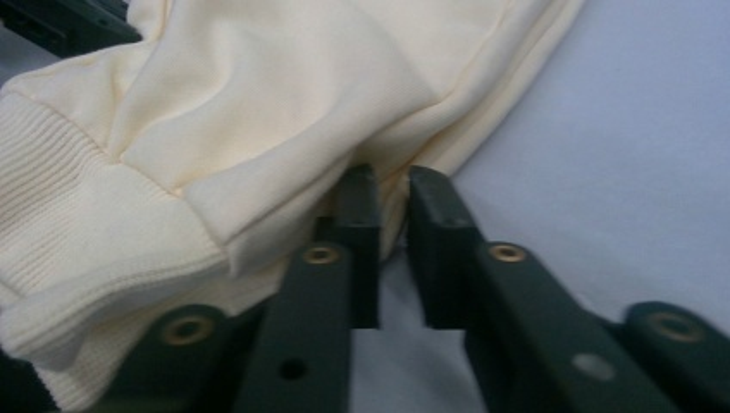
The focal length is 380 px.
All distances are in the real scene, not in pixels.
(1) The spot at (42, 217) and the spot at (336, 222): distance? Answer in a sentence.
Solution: The spot at (42, 217) and the spot at (336, 222) are 95 mm apart.
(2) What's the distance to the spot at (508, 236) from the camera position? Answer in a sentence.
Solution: The depth of the spot at (508, 236) is 110 mm.
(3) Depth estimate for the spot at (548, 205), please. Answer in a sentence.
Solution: In camera coordinates, the spot at (548, 205) has a depth of 114 mm.
